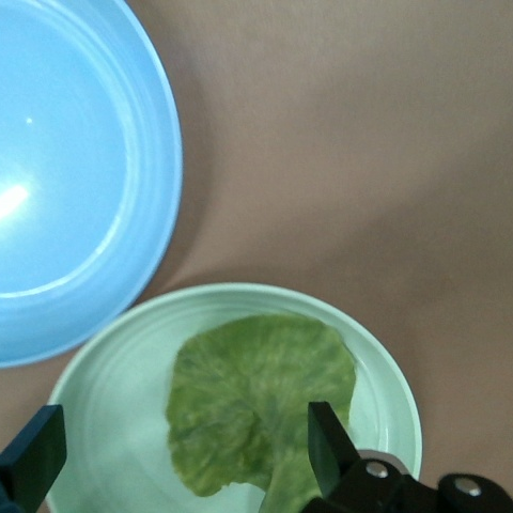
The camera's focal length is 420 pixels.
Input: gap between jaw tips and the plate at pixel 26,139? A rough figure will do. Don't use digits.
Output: one hundred forty-four millimetres
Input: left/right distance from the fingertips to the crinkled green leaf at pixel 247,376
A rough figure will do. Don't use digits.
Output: right: twenty-eight millimetres
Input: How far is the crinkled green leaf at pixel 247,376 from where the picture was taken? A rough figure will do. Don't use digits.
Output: two hundred eleven millimetres
